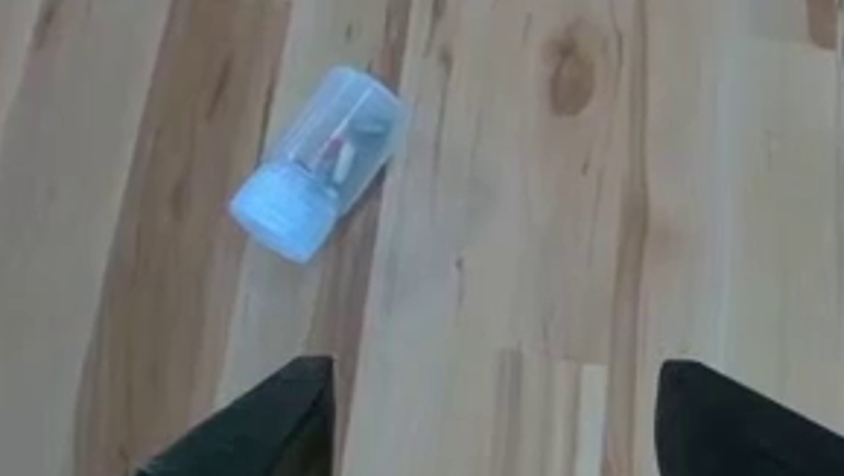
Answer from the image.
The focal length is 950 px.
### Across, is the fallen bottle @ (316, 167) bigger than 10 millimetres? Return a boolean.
True

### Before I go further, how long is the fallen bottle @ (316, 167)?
Best guess, 67 millimetres.

